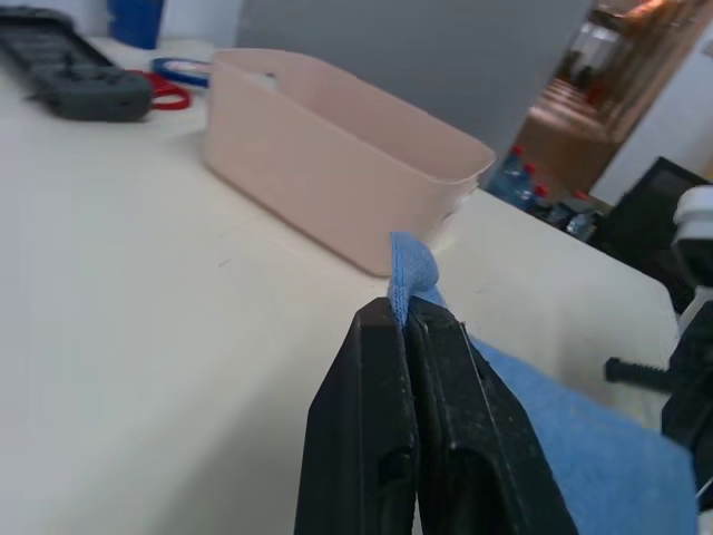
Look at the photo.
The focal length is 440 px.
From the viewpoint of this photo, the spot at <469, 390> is 6.3 cm away.
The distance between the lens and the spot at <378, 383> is 6.3 cm.
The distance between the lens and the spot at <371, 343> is 7.1 cm.
